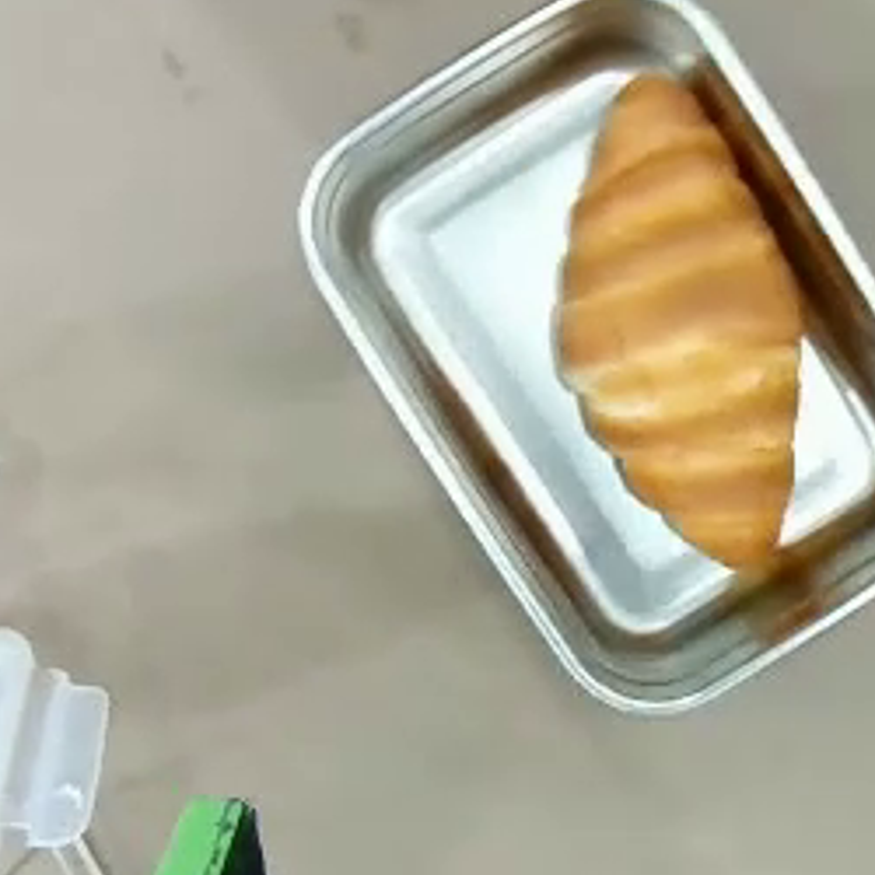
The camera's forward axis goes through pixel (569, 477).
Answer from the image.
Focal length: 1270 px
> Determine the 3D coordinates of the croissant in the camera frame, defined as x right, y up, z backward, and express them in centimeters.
(3.1, 4.2, -34.7)
